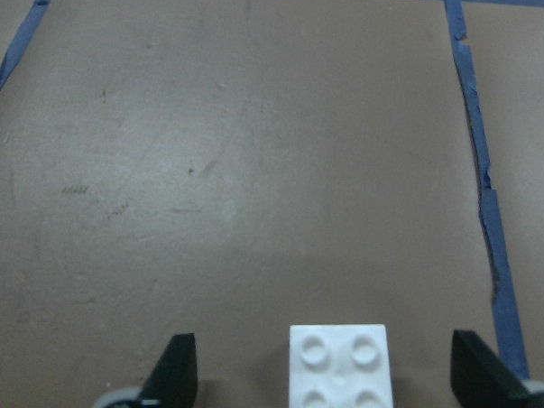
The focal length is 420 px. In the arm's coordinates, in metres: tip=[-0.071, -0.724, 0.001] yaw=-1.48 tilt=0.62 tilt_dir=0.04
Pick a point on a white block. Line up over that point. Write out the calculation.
White block: pixel (337, 362)
Where the gripper would land: (322, 345)
Error right in the image ~ 0.002 m
Error up in the image ~ -0.010 m
Image right, in the arm's axes = (cos(yaw), sin(yaw)) = (cos(-1.48), sin(-1.48)) = (0.091, -0.996)
Image up, in the arm's axes = (-sin(yaw), cos(yaw)) = (0.996, 0.091)
Move = error right * image right + error up * image up = 0.002 * (0.091, -0.996) + (-0.010) * (0.996, 0.091) = (-0.010, -0.003) m
New position = tip + move = (-0.071, -0.724) + (-0.010, -0.003) = (-0.081, -0.727) m
Length of the move = sqrt((-0.010)**2 + (-0.003)**2) = 0.010 m
Lined up already (within 0.02 m)? 0.010 < 0.02, so yes
